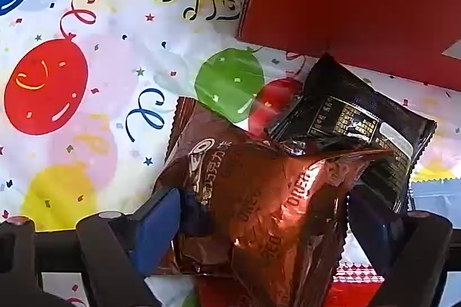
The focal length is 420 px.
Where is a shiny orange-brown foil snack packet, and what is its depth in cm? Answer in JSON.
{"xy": [271, 201], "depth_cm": 13.9}
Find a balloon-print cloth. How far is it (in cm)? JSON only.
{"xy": [99, 9], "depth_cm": 21.6}
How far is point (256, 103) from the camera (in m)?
0.213
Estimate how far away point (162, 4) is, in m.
0.225
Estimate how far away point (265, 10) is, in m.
0.193
